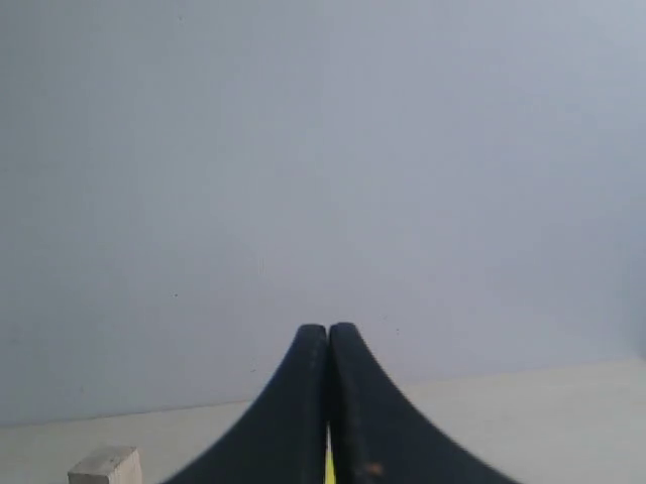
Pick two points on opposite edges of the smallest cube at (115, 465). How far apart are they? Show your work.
Physical size ≈ 6.2 cm
Edge pixels: (76, 465), (139, 465)
Size in the image = 139 - 76 = 63 px
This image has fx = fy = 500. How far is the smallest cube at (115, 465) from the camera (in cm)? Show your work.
Distance = focal length * physical size / size in the image = 500 * 6.2 / 63 = 49.2 cm
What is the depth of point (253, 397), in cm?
72.0
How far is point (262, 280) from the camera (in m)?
0.690
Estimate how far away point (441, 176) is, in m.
0.664
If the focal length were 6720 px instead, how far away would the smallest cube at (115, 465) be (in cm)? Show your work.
Distance = focal length * physical size / size in the image = 6720 * 6.2 / 63 = 661.3 cm
